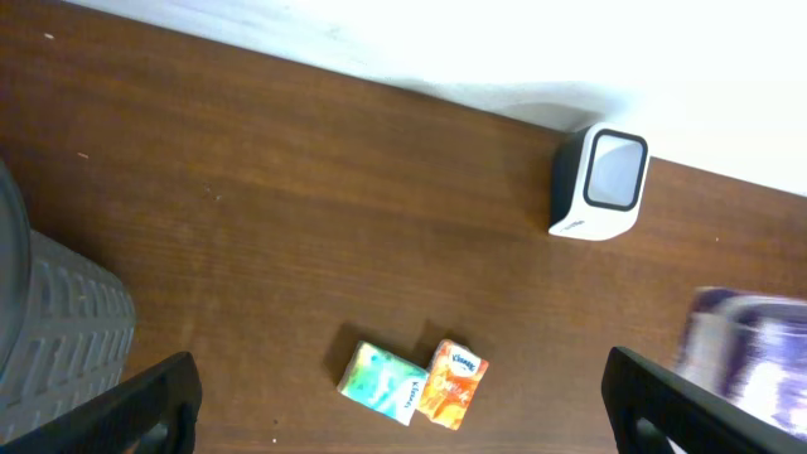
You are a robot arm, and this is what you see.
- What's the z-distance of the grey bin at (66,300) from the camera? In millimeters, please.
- Close to 221 millimeters.
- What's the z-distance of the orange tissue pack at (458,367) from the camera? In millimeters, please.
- Close to 413 millimeters.
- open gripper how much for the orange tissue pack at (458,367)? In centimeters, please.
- About 4.5 centimeters across.
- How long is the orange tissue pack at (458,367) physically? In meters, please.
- It's 0.075 meters long.
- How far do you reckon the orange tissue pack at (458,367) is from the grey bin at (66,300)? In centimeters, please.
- 32.3 centimeters or so.
